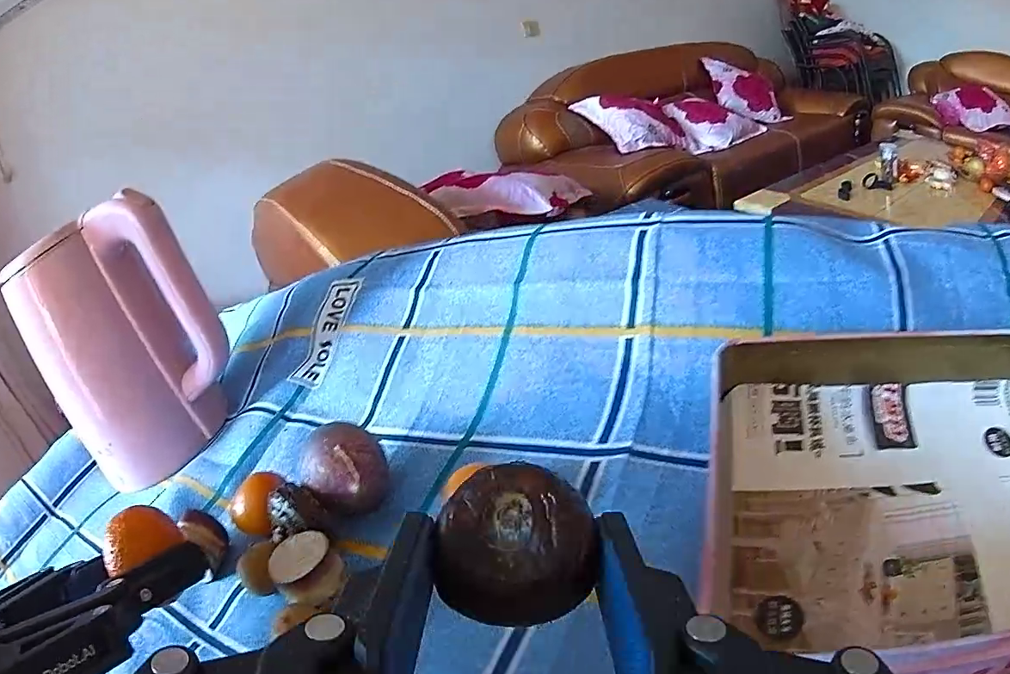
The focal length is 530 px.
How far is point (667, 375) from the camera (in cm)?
27.4
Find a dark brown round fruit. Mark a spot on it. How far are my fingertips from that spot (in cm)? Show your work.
Where the fingertips would meet: at (513, 535), depth ≈ 12.9 cm
Dark brown round fruit: at (514, 556), depth ≈ 10.3 cm
Forward = object depth - fingertip depth = 10.3 - 12.9 = -2.6 cm
Right of the fingertips ≈ 0.0 cm
Down from the fingertips ≈ -0.3 cm
Straight-line distance = √(forward² + right² + down²) = √((-2.6)² + 0.0² + (-0.3)²) = 2.6 cm
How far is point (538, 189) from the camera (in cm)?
138.3
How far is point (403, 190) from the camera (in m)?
1.103
